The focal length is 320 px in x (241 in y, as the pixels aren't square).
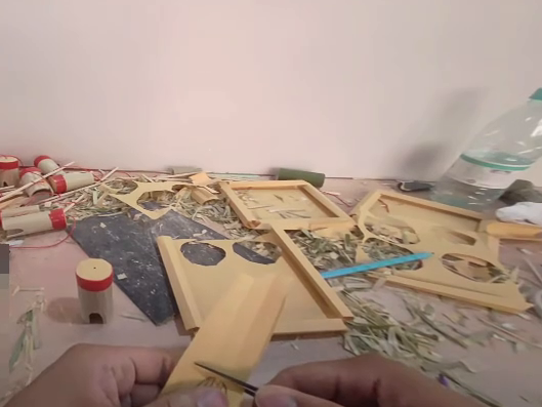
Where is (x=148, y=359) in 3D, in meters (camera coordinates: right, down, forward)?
(-0.066, 0.119, 0.183)

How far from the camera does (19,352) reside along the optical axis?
212 mm

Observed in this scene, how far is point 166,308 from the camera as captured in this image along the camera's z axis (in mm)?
293

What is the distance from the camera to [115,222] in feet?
1.24

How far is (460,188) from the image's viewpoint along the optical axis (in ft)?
2.04

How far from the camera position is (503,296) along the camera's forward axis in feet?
1.46

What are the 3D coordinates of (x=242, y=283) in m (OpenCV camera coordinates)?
(-0.018, 0.065, 0.217)

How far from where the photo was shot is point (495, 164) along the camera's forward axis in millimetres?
572

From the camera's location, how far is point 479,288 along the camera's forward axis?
1.469 ft

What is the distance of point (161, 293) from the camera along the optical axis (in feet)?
1.00

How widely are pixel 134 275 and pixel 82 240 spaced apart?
8.7cm

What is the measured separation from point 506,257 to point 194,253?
0.35 m

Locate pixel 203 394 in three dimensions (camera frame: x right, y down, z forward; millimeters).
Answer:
(-35, 132, 182)

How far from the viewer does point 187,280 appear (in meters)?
0.32

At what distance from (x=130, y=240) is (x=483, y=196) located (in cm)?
50.6

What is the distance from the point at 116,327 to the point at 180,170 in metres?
0.33
